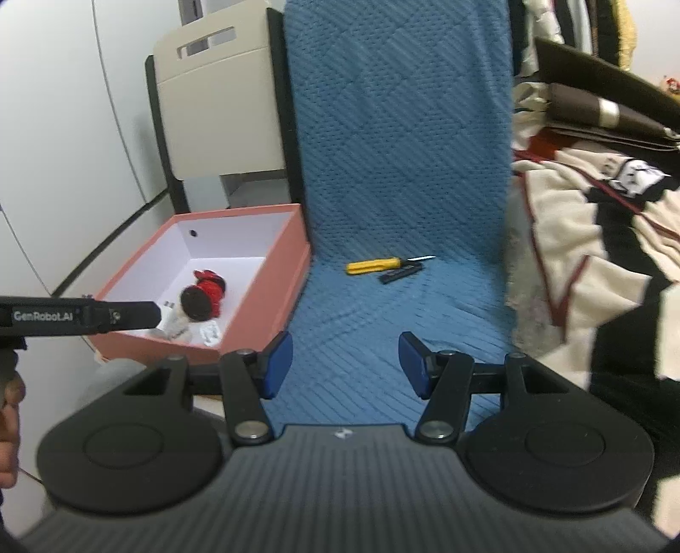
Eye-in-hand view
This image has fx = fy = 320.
Q: From the camera's point of view, is the point at (264, 83) more than 20 cm away?
A: yes
Q: depth from camera for the pink box @ (264, 294)
A: 41.3 cm
Q: Tell me the distance from the camera to the point at (472, 292).
A: 49.3 cm
Q: Tell me how much more distant the point at (404, 36) is than the point at (231, 336).
A: 5.7 cm
Q: Please report the distance between the lens and the point at (202, 70).
A: 47.9 cm
Q: Could you estimate how far the point at (315, 235) is from the camera?
A: 57.9 cm
